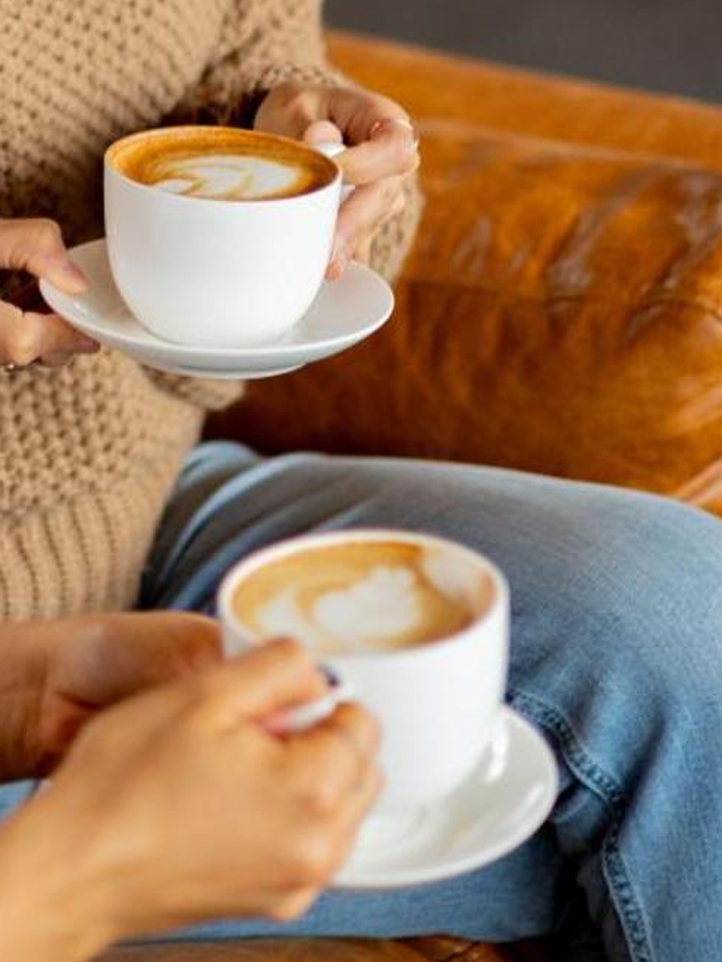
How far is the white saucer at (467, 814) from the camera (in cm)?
109.1
